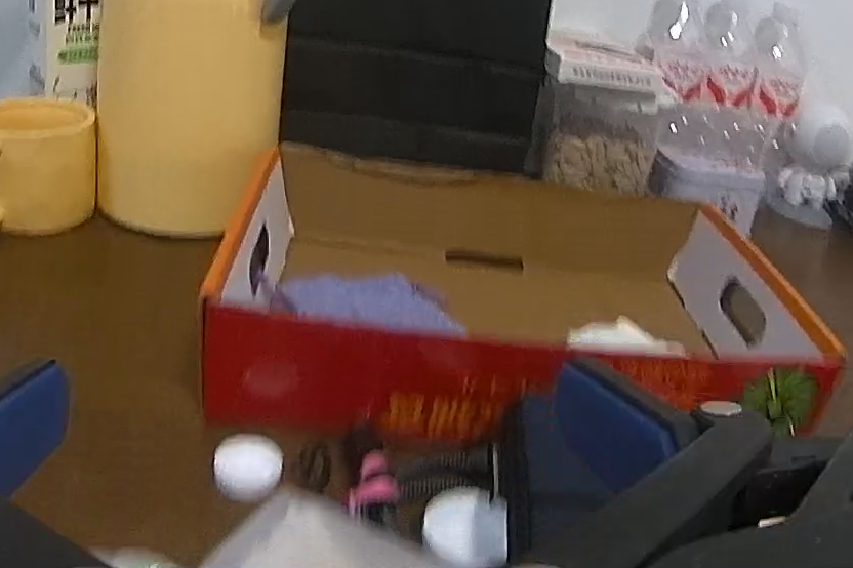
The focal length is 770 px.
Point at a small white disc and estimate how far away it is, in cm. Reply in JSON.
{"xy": [247, 462], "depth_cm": 31.8}
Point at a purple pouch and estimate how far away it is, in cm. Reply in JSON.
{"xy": [370, 298], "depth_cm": 47.0}
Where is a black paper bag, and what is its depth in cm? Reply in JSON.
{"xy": [421, 4], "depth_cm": 64.0}
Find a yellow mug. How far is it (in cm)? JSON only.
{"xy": [27, 168], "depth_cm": 51.3}
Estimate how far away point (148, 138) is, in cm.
53.1
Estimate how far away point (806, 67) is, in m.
0.71
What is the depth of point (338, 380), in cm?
33.9
